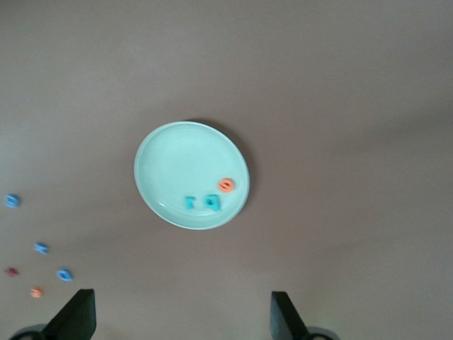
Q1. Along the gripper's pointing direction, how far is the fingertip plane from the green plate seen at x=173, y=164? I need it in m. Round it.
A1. Looks like 0.38 meters.

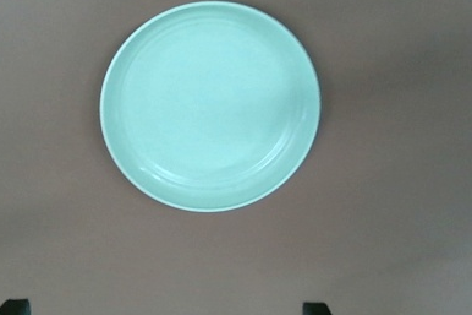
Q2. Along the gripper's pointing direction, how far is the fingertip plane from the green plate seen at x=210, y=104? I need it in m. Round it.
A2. Looks like 0.29 meters.

